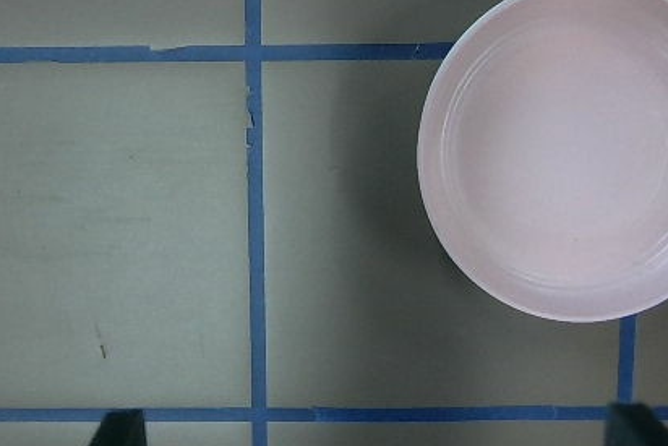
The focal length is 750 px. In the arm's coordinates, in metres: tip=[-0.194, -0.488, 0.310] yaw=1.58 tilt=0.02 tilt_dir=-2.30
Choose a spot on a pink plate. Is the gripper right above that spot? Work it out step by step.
Pink plate: at (587, 151)
Spot straight below the gripper: (341, 191)
Offset right in the picture ≈ 0.154 m
Offset up in the picture ≈ 0.023 m
Picture right, in the arm's axes = (cos(yaw), sin(yaw)) = (cos(1.58), sin(1.58)) = (-0.009, 1.000)
Picture up, in the arm's axes = (-sin(yaw), cos(yaw)) = (-1.000, -0.009)
Move = offset right · picture right + offset up · picture up = 0.154 · (-0.009, 1.000) + 0.023 · (-1.000, -0.009) = (-0.024, 0.154) m
Goal = tip + move = (-0.194, -0.488) + (-0.024, 0.154) = (-0.218, -0.334) m
Length of the move = √((-0.024)² + 0.154²) = 0.156 m
Lined up (within 0.02 m)? 0.156 ≥ 0.02, so no
